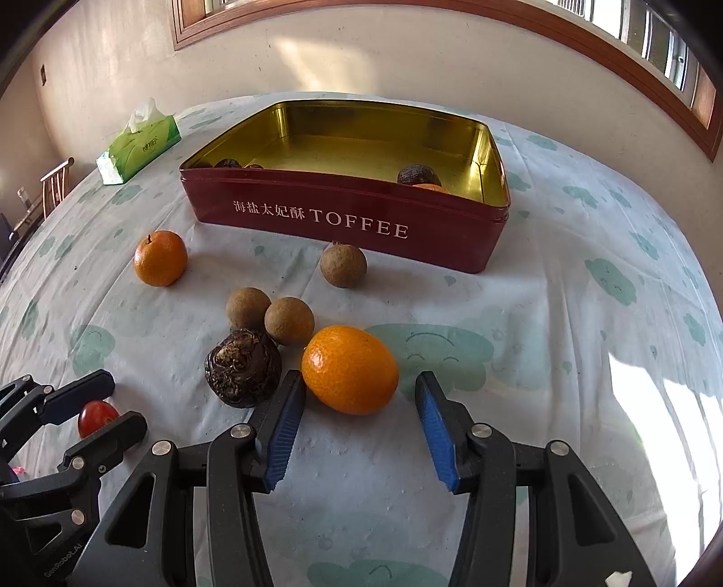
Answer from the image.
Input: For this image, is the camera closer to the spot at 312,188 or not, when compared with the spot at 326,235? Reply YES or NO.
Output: YES
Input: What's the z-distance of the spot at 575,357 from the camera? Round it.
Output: 5 inches
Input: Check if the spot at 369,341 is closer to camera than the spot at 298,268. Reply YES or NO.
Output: YES
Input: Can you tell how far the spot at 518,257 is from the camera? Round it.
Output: 7 inches
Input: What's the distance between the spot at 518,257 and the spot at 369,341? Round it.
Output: 5 inches
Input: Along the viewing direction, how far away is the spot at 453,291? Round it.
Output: 6 inches
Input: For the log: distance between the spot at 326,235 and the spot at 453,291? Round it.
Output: 3 inches
